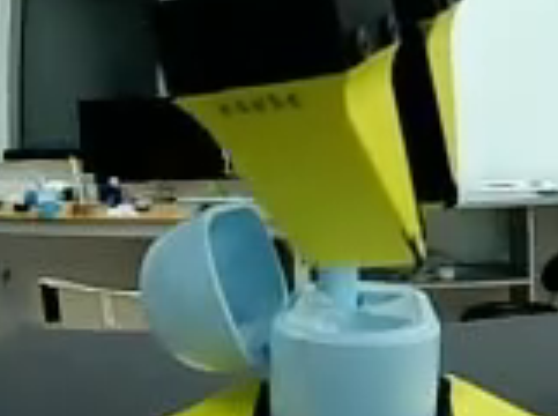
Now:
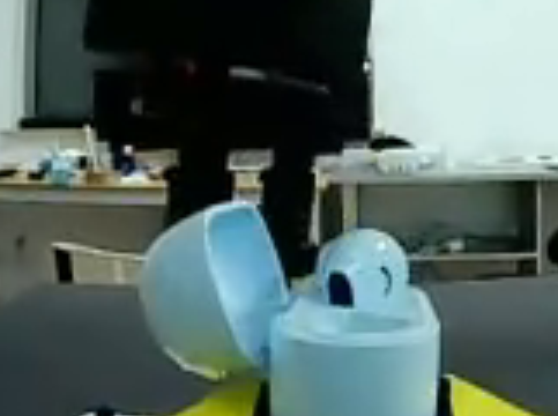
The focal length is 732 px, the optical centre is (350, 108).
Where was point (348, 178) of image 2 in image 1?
hidden
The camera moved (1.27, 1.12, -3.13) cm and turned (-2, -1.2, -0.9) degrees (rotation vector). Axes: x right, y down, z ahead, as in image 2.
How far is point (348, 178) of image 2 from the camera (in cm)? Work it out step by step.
Same point in image 1: hidden, so can't triangulate
Depth by eye ~ 260.1 cm
